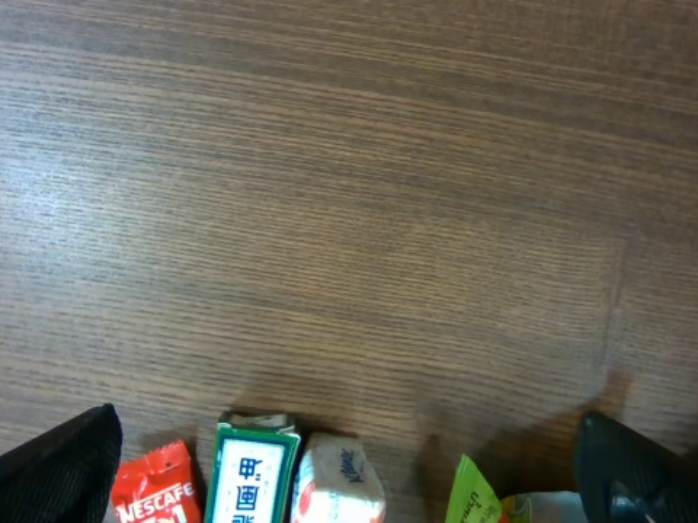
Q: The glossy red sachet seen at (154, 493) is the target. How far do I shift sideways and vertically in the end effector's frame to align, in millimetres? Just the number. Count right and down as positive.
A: -80, 98
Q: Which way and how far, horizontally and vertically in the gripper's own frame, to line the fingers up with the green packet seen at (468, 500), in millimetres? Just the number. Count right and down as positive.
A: 48, 91
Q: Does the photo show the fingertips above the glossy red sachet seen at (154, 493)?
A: yes
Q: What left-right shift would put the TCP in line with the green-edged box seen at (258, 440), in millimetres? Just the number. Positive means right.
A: -34
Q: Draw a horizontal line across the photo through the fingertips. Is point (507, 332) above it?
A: yes
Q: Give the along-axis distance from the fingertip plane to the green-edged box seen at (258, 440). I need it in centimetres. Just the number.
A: 6.5
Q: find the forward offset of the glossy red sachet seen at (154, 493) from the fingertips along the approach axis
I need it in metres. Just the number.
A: 0.065
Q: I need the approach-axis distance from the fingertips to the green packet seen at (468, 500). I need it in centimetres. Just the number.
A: 5.6
